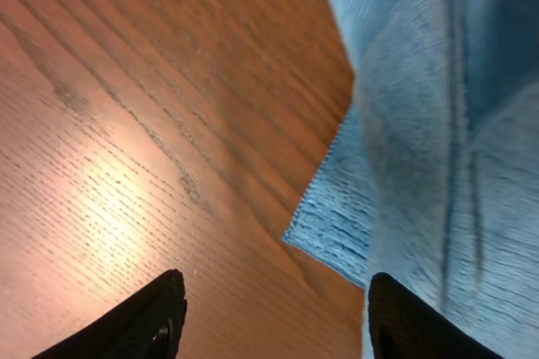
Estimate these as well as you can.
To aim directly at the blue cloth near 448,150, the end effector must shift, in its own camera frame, up.
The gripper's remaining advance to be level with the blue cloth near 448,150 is 0.096 m.
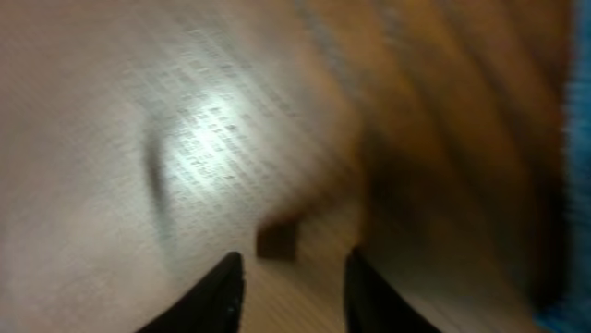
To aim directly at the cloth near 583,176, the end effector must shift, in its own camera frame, up.
